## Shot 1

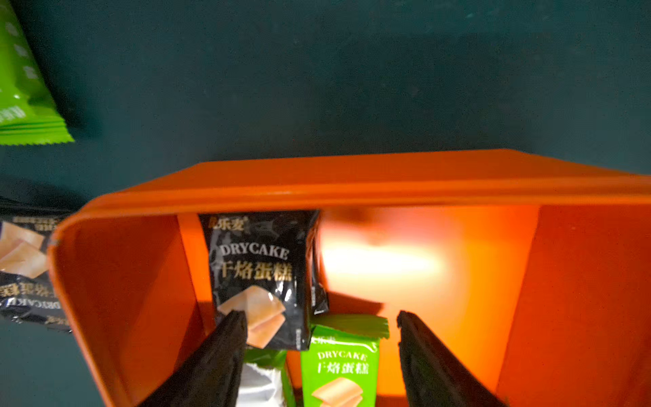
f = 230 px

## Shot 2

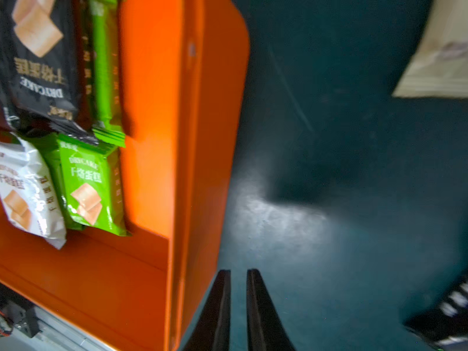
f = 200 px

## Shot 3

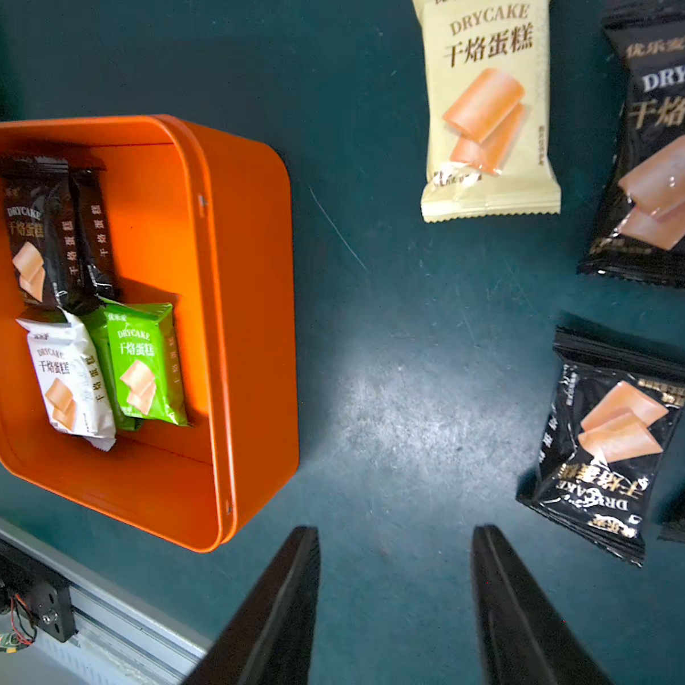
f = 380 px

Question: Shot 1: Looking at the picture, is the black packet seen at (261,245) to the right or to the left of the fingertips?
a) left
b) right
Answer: a)

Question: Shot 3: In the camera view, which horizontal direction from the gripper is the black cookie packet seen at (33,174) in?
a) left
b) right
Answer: a)

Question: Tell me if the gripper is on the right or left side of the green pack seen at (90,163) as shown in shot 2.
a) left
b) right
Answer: b)

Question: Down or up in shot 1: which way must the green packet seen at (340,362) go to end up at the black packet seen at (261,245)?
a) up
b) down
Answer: a)

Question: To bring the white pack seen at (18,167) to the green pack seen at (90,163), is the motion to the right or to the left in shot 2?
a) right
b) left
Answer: a)

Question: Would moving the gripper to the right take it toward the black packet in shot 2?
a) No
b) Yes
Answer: a)

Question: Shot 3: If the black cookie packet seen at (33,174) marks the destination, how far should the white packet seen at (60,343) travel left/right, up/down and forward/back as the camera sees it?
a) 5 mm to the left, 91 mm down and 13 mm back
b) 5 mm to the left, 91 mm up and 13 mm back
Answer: b)

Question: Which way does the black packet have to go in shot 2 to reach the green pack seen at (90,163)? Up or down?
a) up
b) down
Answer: b)

